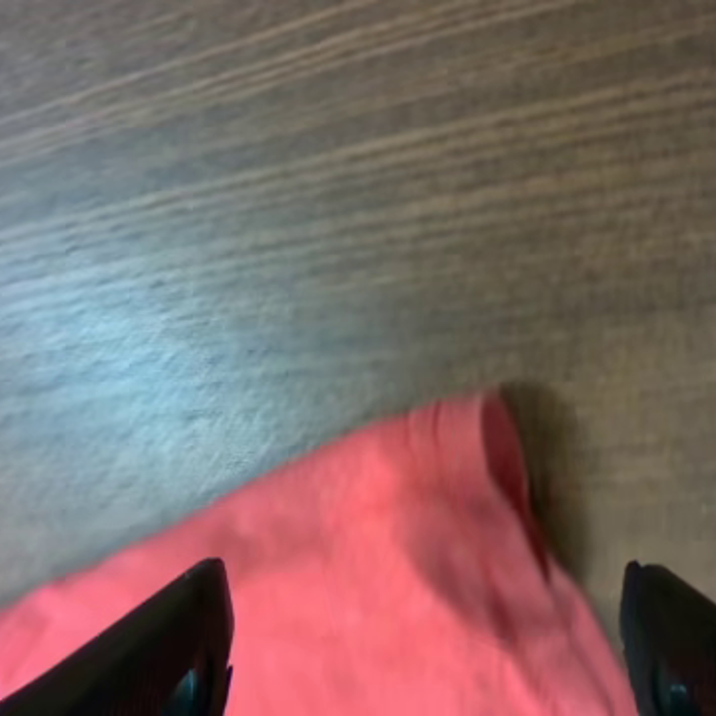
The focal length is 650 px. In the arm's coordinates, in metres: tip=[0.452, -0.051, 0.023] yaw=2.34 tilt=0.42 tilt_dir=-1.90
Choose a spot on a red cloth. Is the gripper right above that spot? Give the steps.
Red cloth: pixel (414, 613)
Where the gripper would land: (472, 530)
Gap right in the picture ≈ -0.012 m
Gap up in the picture ≈ -0.018 m
Picture right, in the arm's axes = (cos(yaw), sin(yaw)) = (cos(2.34), sin(2.34)) = (-0.696, 0.718)
Picture up, in the arm's axes = (-sin(yaw), cos(yaw)) = (-0.718, -0.696)
Move = gap right × picture right + gap up × picture up = -0.012 × (-0.696, 0.718) + (-0.018) × (-0.718, -0.696) = (0.021, 0.004) m
Goal = tip + move = (0.452, -0.051) + (0.021, 0.004) = (0.473, -0.047) m
Distance to move = √(0.021² + 0.004²) = 0.021 m
Lined up (within 0.02 m)? 0.021 ≥ 0.02, so no
